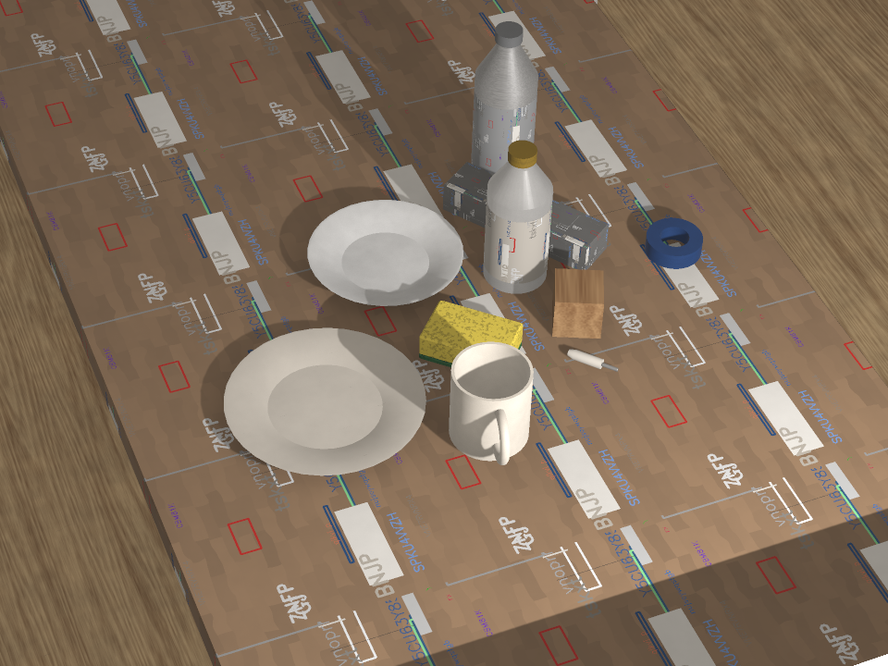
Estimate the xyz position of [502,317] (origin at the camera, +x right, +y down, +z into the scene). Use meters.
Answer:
(0.061, -0.016, 2.200)

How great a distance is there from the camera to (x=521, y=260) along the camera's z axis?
2.238 meters

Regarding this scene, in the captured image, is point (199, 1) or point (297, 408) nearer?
point (297, 408)

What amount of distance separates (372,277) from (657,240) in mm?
313

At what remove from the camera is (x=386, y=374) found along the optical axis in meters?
2.170

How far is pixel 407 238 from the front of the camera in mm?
2325

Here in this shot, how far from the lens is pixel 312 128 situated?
8.072 ft

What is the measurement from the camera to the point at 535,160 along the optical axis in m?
2.175

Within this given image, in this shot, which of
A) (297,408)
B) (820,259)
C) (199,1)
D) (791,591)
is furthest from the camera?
(820,259)

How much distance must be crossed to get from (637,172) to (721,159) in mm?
1151

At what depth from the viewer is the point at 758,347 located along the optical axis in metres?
2.224

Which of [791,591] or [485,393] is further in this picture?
[485,393]

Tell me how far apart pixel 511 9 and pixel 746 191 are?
96.0cm

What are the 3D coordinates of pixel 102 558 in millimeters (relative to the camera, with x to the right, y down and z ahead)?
(-469, 309, 2910)

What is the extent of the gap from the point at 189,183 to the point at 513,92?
38.6 cm

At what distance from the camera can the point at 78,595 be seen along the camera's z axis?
2864 mm

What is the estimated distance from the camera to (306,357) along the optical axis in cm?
218.7
